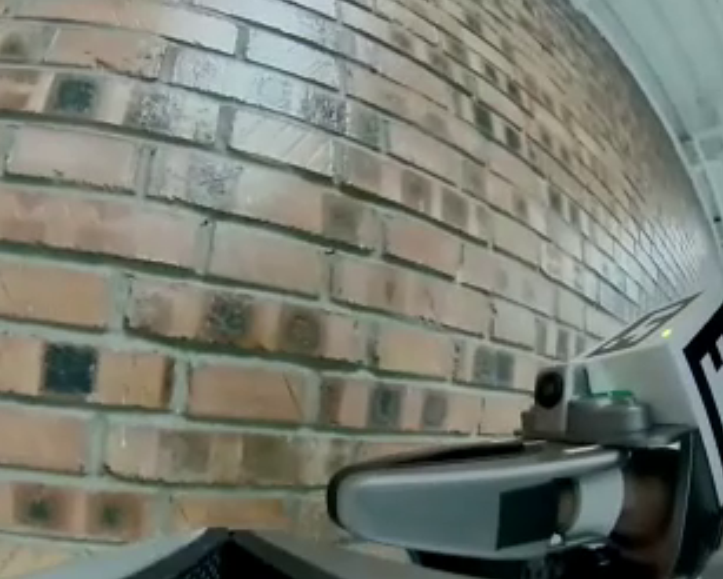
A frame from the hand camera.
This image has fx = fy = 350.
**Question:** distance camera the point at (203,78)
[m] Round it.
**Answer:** Maybe 0.31 m.

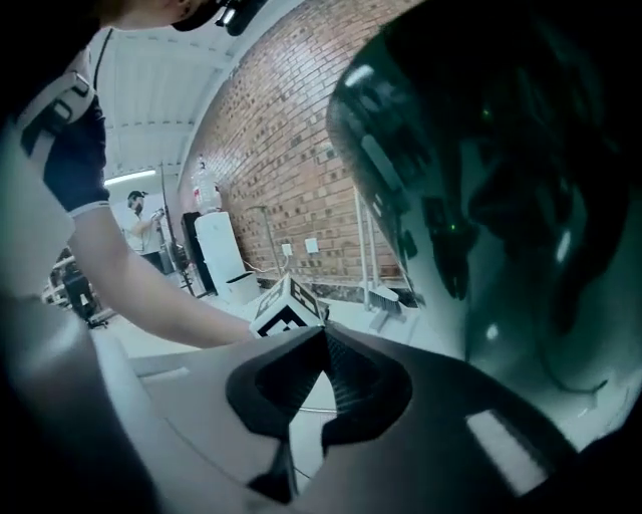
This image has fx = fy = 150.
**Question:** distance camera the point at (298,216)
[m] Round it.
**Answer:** Maybe 0.96 m.

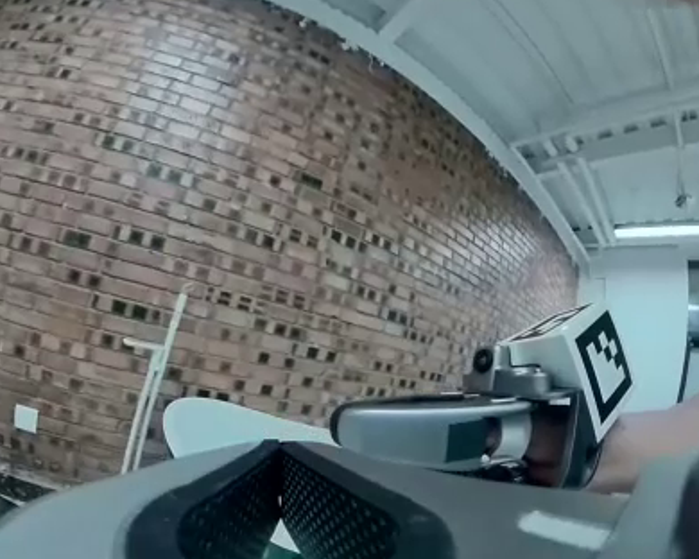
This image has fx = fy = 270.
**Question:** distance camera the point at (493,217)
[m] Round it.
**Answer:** Maybe 1.81 m.

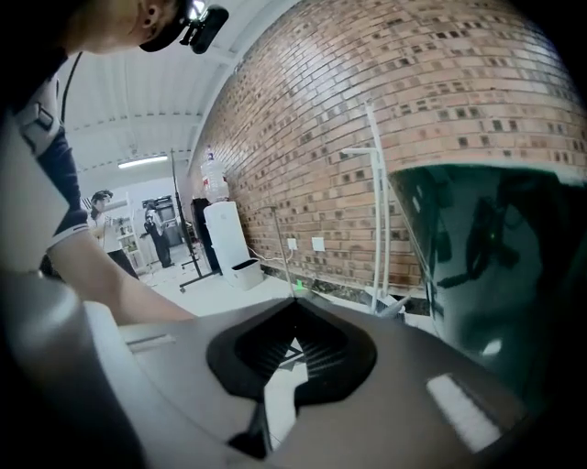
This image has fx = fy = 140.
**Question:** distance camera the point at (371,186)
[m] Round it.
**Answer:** Maybe 0.59 m.

